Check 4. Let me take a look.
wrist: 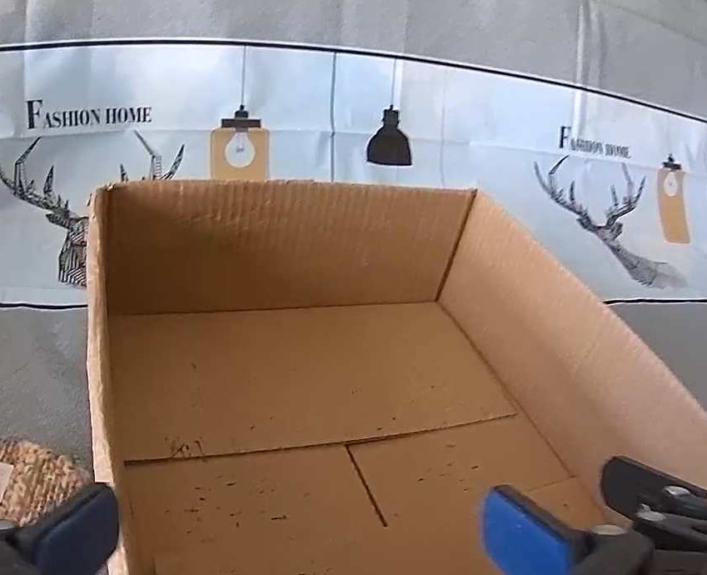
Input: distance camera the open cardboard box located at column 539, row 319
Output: 0.410 meters
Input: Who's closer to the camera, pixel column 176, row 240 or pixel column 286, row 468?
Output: pixel column 286, row 468
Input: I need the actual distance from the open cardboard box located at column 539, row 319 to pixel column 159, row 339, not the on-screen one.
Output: 0.263 meters
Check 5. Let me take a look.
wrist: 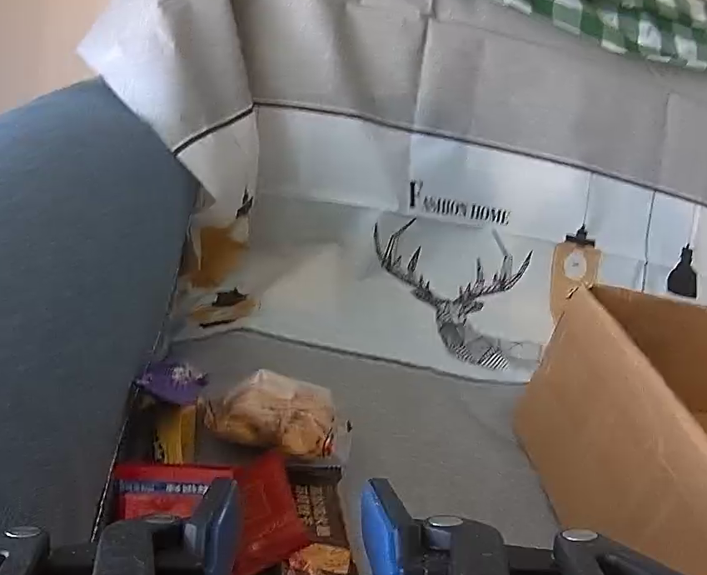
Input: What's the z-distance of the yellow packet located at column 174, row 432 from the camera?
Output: 0.354 meters
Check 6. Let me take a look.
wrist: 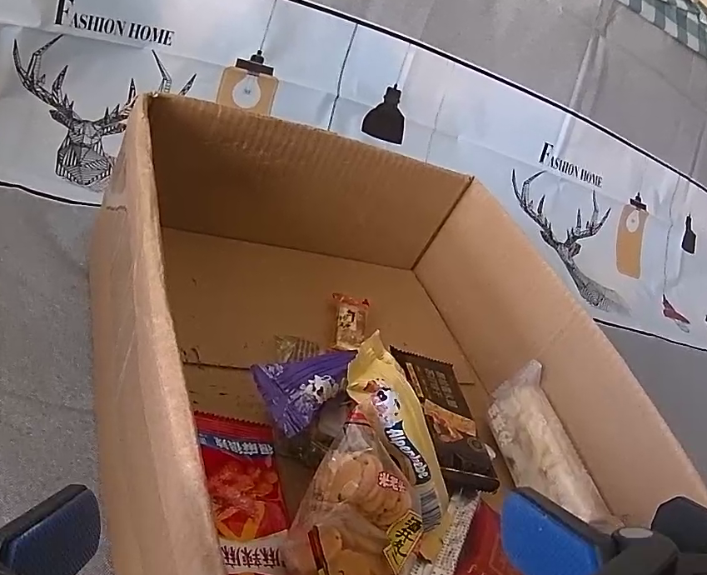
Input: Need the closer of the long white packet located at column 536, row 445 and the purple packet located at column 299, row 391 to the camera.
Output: the purple packet
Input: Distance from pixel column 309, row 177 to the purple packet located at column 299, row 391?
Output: 0.212 meters
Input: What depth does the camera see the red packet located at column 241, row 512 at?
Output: 0.266 meters
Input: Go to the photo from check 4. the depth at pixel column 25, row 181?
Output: 0.551 meters
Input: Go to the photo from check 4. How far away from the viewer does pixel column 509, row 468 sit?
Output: 0.372 meters
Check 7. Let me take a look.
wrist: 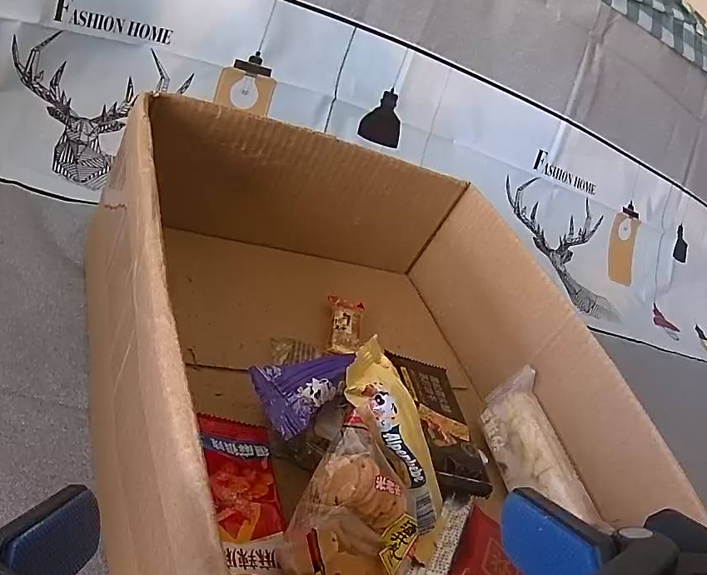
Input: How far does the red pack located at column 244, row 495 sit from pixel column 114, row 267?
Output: 0.134 meters
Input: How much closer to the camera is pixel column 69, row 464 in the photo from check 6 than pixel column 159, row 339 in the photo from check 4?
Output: 0.123 meters
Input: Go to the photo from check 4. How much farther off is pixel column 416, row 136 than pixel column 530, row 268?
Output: 0.280 meters
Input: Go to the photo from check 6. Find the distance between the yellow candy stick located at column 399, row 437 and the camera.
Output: 0.281 meters
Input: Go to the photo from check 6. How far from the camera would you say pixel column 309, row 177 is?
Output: 0.457 meters
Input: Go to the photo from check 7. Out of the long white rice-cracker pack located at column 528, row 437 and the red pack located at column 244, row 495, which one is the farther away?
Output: the long white rice-cracker pack
